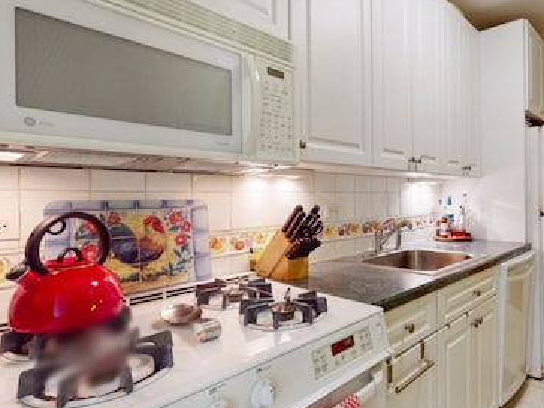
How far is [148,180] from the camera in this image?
1.33m

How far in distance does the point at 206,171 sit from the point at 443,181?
5.91 feet

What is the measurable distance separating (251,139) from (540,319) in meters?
2.23

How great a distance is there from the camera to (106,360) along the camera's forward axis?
0.75 metres

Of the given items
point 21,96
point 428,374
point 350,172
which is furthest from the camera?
point 350,172

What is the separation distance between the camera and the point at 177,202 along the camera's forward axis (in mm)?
1366

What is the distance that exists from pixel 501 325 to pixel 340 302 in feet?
3.95

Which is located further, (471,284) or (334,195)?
(334,195)

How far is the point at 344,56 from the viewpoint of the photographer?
1434 mm

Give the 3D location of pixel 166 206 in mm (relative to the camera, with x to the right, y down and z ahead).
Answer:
(-323, 8, 1341)

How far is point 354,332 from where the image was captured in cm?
96

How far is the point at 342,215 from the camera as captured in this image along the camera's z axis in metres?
1.87

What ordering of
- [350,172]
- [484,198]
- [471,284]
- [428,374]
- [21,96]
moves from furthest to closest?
1. [484,198]
2. [350,172]
3. [471,284]
4. [428,374]
5. [21,96]

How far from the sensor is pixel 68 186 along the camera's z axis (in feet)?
3.95

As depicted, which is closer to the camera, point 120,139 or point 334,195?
point 120,139

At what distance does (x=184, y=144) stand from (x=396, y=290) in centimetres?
78

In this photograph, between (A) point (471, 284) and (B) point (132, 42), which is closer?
(B) point (132, 42)

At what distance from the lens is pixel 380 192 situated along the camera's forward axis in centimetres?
206

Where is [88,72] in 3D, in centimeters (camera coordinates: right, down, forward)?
(-37, -28, 89)

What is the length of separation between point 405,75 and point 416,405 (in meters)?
1.41

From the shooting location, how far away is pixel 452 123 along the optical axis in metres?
2.05

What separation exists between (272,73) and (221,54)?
0.16 metres

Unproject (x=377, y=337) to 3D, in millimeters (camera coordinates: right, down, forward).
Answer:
(293, 364, 1002)
